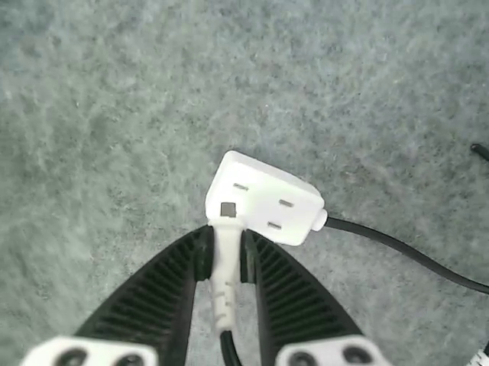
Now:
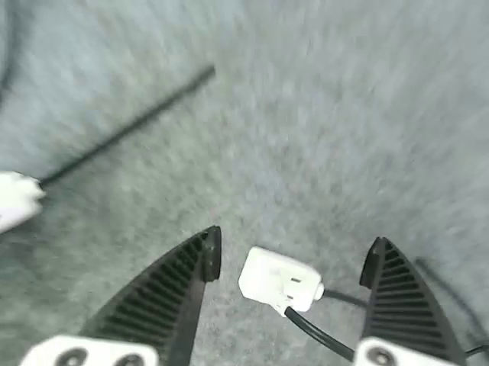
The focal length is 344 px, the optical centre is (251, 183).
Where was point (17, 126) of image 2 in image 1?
out of view
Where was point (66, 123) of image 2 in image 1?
out of view
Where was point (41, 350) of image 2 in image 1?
on the gripper
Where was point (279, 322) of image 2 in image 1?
hidden
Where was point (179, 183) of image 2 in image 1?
[87, 78]
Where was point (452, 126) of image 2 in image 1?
out of view
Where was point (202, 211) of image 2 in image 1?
[132, 116]
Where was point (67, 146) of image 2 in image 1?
out of view
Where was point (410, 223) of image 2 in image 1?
[462, 90]
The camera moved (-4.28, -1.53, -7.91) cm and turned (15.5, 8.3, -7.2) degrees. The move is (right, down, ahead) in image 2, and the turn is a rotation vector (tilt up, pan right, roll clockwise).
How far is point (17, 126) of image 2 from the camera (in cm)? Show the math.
Same point in image 1: out of view, so can't triangulate
Depth ~ 20.9 cm
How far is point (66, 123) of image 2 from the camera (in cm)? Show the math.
Same point in image 1: out of view, so can't triangulate
Depth ~ 21.3 cm
